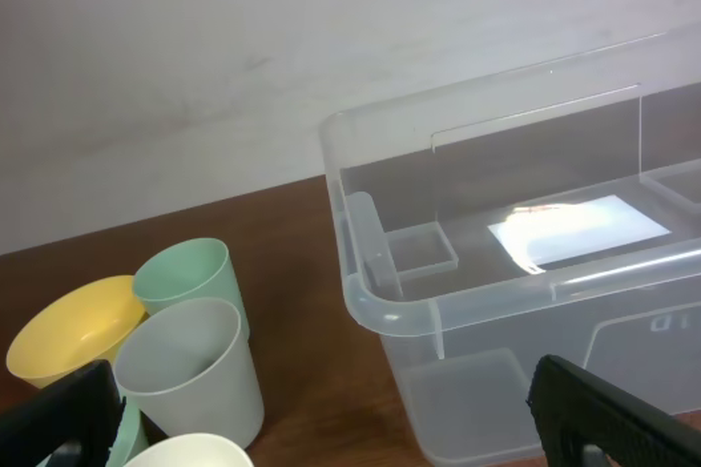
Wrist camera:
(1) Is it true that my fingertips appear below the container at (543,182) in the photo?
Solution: Yes.
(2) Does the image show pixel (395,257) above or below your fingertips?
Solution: Pixel (395,257) appears above the fingertips in the image.
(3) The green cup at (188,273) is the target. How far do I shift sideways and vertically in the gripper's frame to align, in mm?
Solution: The sideways and vertical offset from the gripper's axis to the green cup at (188,273) is 119 millimeters to the left and 121 millimeters down.
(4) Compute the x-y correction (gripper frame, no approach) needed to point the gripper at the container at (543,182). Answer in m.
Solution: Shift 0.209 meters to the right and 0.073 meters down.
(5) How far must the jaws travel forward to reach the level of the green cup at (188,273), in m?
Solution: Roughly 0.237 meters ahead of the tips.
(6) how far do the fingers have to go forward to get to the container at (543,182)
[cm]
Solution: Close to 32.8 centimeters.
